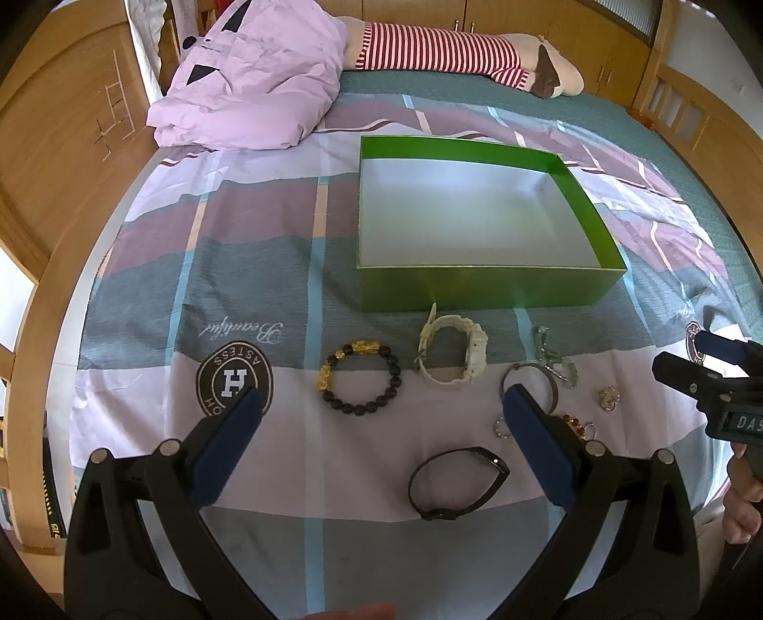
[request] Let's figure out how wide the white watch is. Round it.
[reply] About 6 cm across.
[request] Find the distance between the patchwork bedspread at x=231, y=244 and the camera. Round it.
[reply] About 32 cm from the camera.
